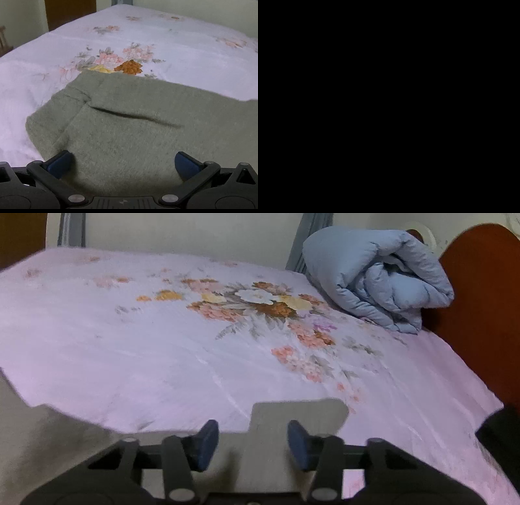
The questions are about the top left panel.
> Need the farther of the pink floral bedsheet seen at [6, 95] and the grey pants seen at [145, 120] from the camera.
pink floral bedsheet
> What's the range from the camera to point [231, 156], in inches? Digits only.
5.9
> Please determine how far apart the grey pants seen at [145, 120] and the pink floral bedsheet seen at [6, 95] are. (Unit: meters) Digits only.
0.266
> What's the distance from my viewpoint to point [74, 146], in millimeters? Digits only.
143
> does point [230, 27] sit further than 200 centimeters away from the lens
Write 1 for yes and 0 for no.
0
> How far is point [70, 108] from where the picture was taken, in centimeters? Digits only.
17.0
